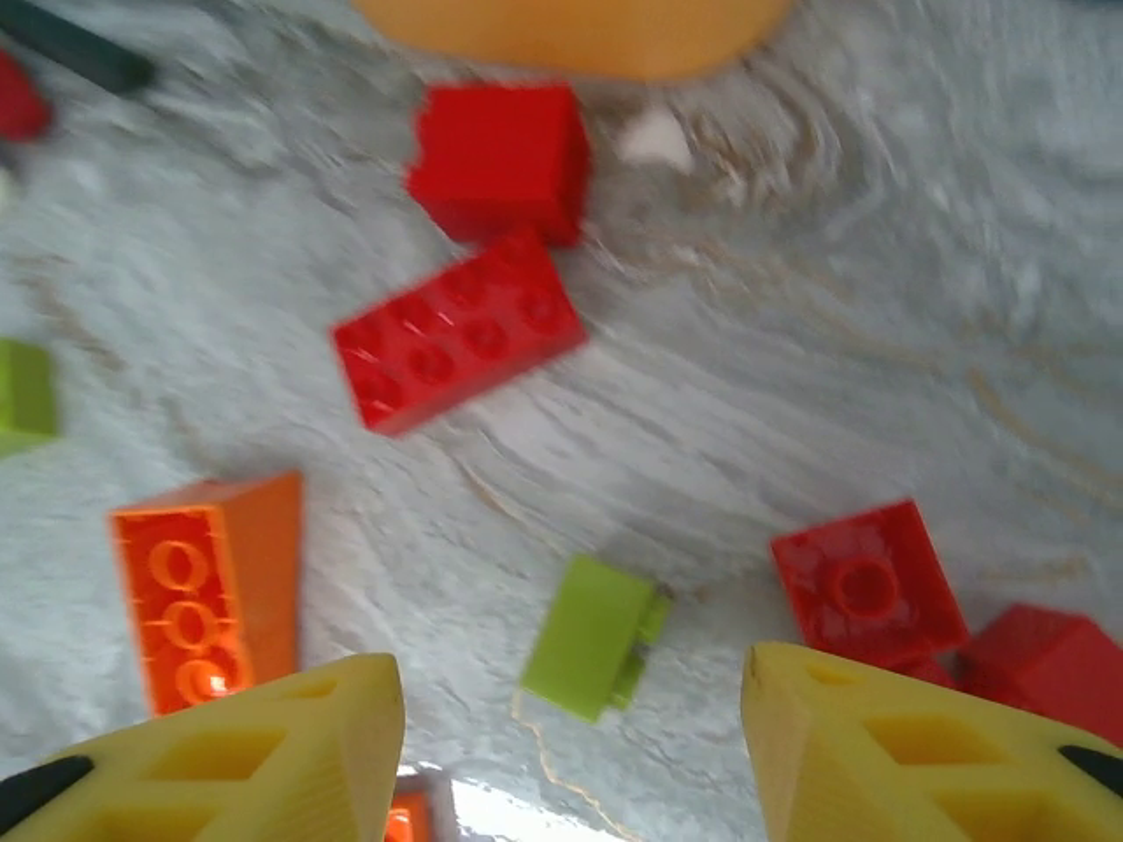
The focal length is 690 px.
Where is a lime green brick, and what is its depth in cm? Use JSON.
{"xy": [606, 614], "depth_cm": 14.7}
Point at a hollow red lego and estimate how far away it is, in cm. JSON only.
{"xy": [867, 588], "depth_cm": 14.7}
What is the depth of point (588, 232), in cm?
19.7
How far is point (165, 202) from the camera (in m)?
0.231
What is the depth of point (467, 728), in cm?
18.0
